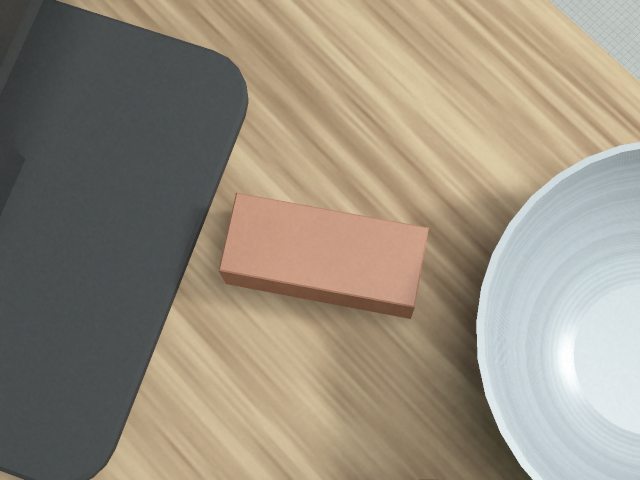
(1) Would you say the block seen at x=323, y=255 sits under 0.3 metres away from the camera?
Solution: Nope.
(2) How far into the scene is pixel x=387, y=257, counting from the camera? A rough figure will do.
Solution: Approximately 0.45 metres.
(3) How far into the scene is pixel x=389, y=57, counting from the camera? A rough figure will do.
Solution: Approximately 0.51 metres.
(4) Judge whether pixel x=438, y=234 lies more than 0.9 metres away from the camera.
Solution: Nope.
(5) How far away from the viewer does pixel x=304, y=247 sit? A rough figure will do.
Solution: Approximately 0.45 metres.
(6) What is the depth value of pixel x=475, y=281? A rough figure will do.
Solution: Approximately 0.48 metres.
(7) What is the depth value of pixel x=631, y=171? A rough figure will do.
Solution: Approximately 0.44 metres.
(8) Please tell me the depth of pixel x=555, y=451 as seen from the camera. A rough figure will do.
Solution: Approximately 0.44 metres.
